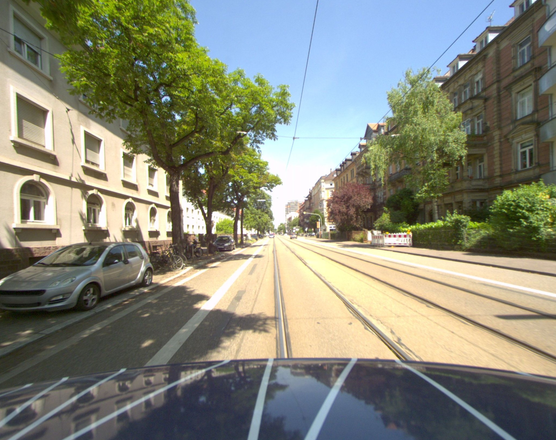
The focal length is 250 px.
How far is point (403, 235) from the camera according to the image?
21.2 meters

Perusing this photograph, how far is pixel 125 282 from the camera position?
648cm

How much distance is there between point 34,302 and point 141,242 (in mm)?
12542

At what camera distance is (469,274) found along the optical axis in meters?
9.51

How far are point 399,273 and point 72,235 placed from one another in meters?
14.1

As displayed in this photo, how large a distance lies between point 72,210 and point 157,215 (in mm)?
7950

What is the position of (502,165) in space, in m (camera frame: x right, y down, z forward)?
(16.63, -4.00, 19.03)

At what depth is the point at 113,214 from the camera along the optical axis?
13.5 meters

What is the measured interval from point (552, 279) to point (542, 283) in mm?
513

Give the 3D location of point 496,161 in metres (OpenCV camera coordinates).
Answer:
(16.39, -4.29, 19.25)

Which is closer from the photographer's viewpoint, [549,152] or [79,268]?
[79,268]

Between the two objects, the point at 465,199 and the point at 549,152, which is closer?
the point at 549,152

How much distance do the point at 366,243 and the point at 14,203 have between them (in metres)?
29.1

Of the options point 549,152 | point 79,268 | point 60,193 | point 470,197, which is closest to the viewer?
point 79,268

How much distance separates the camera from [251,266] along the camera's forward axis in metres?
12.5

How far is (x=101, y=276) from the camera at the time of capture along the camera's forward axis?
5588 mm

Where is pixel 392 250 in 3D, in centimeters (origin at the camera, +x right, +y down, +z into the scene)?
(922, 253, 2001)

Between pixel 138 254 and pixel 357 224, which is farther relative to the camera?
pixel 357 224

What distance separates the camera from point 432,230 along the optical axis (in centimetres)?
1776

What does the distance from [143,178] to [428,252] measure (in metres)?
20.5

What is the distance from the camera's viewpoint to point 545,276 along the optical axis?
8.48 meters

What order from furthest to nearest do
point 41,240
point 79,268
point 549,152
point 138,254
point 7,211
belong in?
point 549,152 > point 41,240 > point 7,211 > point 138,254 > point 79,268

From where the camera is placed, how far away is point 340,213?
36595mm
